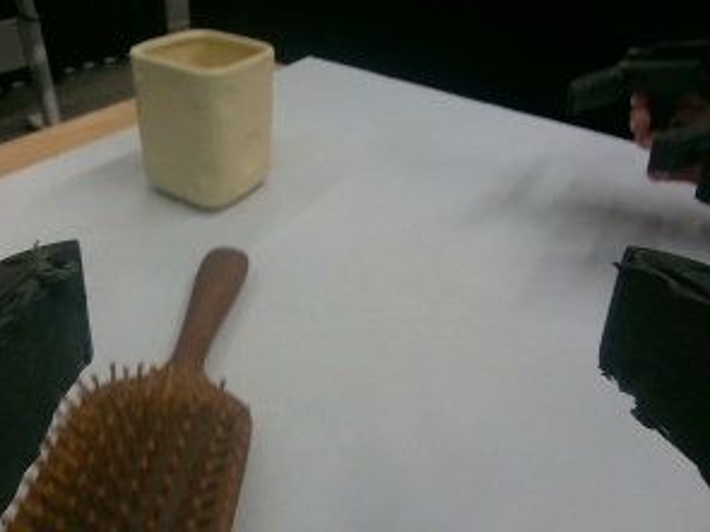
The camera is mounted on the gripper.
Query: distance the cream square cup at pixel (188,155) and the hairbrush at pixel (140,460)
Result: 22.9 cm
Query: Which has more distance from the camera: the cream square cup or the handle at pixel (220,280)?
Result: the cream square cup
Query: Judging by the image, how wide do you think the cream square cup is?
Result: 9.7 cm
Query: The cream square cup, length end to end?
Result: 13.8 cm
